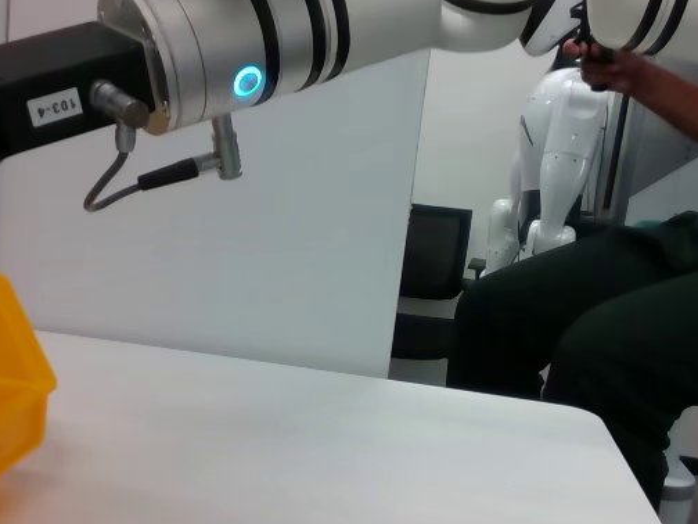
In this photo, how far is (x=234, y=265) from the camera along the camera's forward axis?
81.5 centimetres

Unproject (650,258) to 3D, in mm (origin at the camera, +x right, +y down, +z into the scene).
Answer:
(429, -5, 1217)

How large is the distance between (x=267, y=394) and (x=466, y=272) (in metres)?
1.973

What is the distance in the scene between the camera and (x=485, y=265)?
2.506m

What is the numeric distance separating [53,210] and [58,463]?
0.360 m

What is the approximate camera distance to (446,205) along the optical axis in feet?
8.748

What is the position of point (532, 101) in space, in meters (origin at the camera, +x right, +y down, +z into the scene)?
(0.427, -0.373, 1.991)

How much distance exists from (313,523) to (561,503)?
17.8 cm

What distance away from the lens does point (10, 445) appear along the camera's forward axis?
1.483ft

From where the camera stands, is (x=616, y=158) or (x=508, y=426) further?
(x=616, y=158)

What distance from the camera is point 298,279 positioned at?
0.811 m

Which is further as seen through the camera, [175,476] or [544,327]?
[544,327]

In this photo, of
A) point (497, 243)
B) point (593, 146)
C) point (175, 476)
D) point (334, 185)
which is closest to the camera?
point (175, 476)

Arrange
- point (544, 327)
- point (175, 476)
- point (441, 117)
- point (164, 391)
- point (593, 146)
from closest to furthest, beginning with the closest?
point (175, 476)
point (164, 391)
point (544, 327)
point (593, 146)
point (441, 117)

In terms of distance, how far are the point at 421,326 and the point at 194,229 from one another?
165.5cm

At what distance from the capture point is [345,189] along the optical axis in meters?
0.796

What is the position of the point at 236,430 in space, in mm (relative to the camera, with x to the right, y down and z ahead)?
(-84, 125, 623)

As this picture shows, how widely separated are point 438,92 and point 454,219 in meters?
0.395

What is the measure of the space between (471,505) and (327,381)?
0.252 metres

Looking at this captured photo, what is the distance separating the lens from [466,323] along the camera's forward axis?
126.5cm

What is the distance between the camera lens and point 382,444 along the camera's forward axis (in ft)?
2.064

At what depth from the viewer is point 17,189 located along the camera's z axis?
2.708ft

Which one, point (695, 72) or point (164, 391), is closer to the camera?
point (164, 391)
